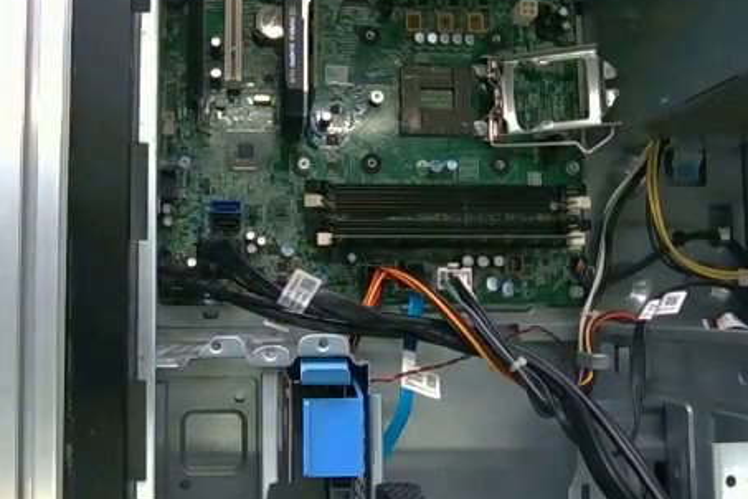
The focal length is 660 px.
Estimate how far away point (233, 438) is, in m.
0.372
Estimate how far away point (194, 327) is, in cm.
36.0
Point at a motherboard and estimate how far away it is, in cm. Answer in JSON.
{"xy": [332, 20], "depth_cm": 37.8}
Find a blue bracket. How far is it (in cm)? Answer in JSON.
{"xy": [332, 400], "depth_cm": 22.3}
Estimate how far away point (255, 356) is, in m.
0.220
